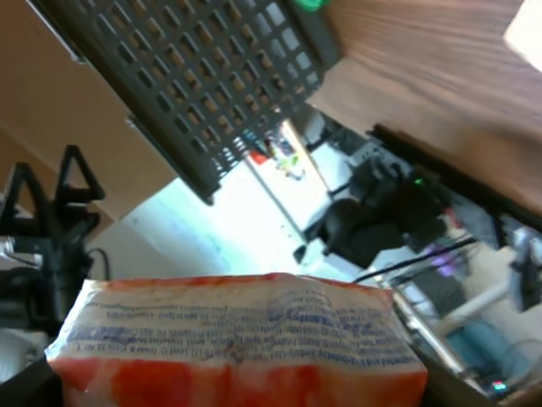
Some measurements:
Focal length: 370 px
### Would you say the packet at [236, 328] is behind the spot at pixel [61, 175], depth-wise, from the camera's view?
1: No
2: Yes
1

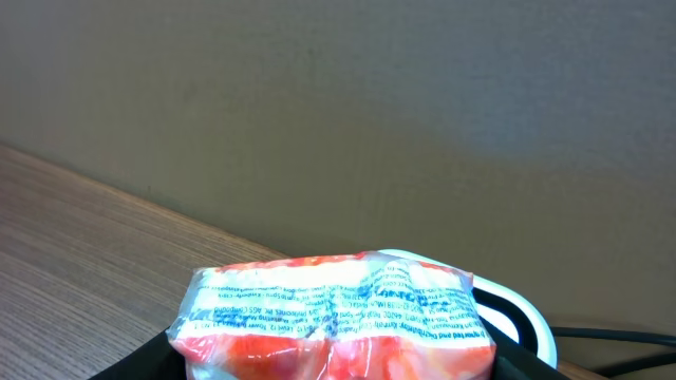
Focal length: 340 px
### Would you say the small packet at [330, 318] is behind the white scanner at [518, 307], depth-wise, from the camera's view?
1: Yes
2: No
2

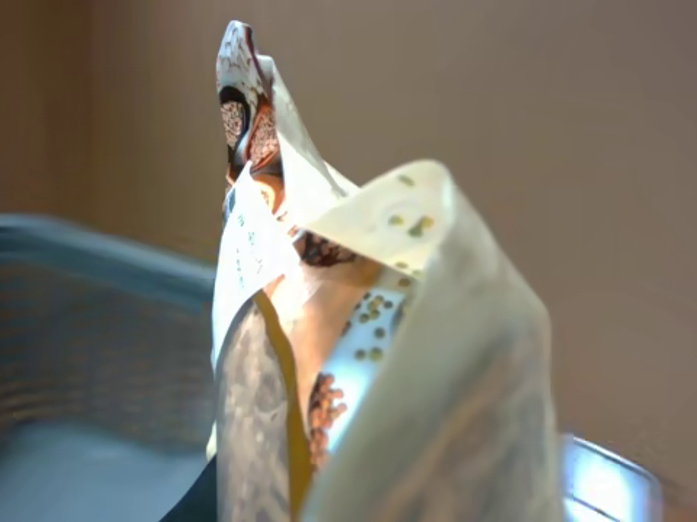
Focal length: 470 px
### Would you say the spot at pixel [153, 461] is behind the spot at pixel [598, 486], depth-wise, from the camera's view?
1: Yes
2: No
2

